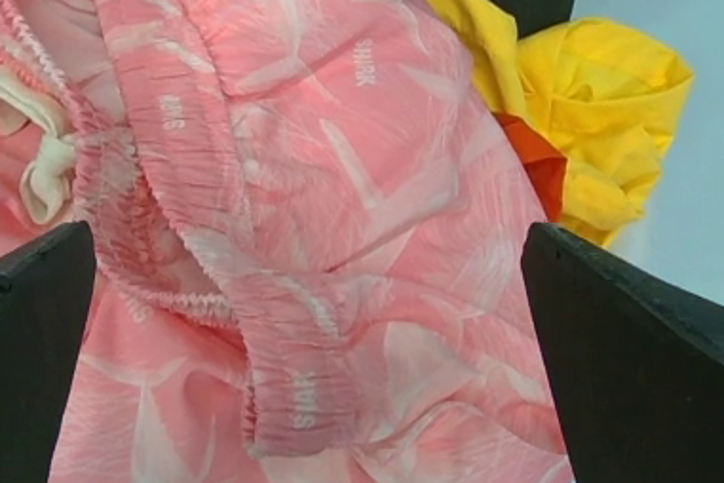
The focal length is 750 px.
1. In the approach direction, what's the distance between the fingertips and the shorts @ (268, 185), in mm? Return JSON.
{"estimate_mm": 100}
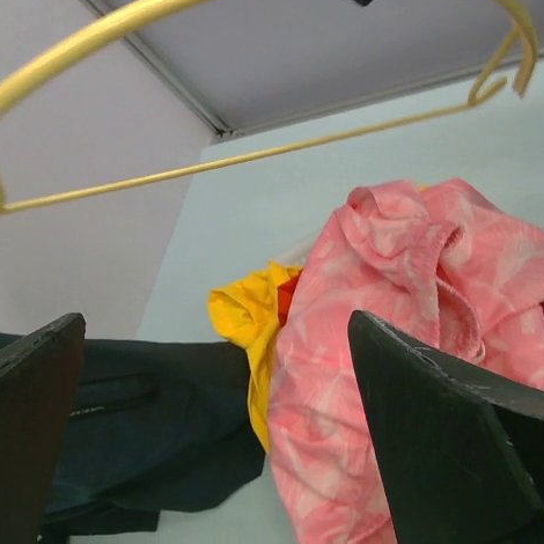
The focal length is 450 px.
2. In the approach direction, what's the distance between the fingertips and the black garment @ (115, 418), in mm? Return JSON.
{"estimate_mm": 74}
